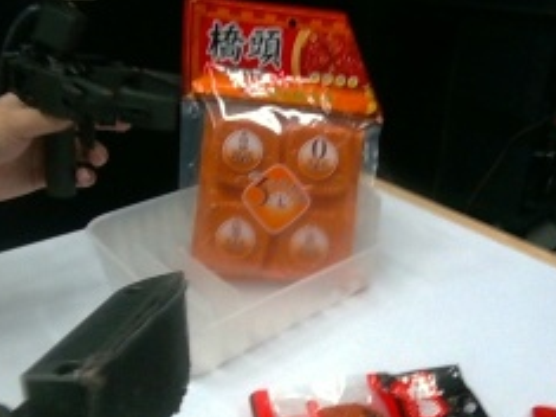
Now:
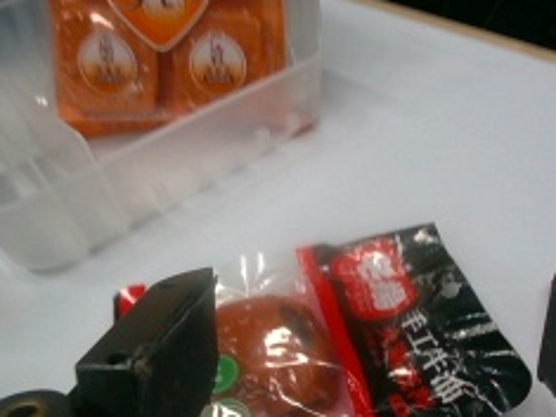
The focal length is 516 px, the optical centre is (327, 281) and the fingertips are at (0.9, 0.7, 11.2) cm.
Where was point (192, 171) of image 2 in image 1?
[288, 315]
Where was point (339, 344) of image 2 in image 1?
out of view
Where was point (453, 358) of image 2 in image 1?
out of view
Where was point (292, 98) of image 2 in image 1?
[357, 270]
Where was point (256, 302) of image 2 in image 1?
[346, 407]
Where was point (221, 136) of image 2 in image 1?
[310, 293]
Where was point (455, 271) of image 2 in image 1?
[471, 396]
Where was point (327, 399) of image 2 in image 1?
out of view
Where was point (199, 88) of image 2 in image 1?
[294, 259]
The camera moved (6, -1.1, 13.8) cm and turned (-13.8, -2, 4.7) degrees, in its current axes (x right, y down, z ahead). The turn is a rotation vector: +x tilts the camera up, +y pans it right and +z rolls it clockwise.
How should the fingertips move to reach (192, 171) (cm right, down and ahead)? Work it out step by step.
Match in image 1: (288, 315)
Lens distortion: small
Corrected for the turn = (288, 315) rotated by (13.8, 2, -4.7) degrees = (304, 192)
Shift in x = 304 - 192 = 112 px
Pixels from centre = 304 - 327 = -23 px
Depth = (focal length * move right - pixels from centre * move ahead) / shift = (516 * 6 - (-23) * 13.8) / 112 = (3096 - (-317.4)) / 112 = 3413.4 / 112 = 30.5 cm
Right of the camera = (x - centre x) * depth / focal length = (192 - 327) * 30.5 / 516 = -8.0 cm
Down from the camera = (y - centre y) * depth / focal length = (171 - 281) * 30.5 / 516 = -6.5 cm
Offset = (right, down, depth) - fingertips = (-8.0, -6.5, 30.5) - (0.9, 0.7, 11.2) = (-8.9, -7.2, 19.3) cm
Between the fingers? no
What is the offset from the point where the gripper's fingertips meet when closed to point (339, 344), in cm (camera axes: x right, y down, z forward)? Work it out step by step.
Match in image 1: out of view, so can't triangulate
Estimated depth ~ 20.8 cm
Right of the camera = (x - centre x) * depth / focal length = (339 - 327) * 20.8 / 516 = 0.5 cm
Down from the camera = (y - centre y) * depth / focal length = (344 - 281) * 20.8 / 516 = 2.5 cm
Offset = (right, down, depth) - fingertips = (0.5, 2.5, 20.8) - (0.9, 0.7, 11.2) = (-0.4, 1.8, 9.6) cm
Between the fingers? no
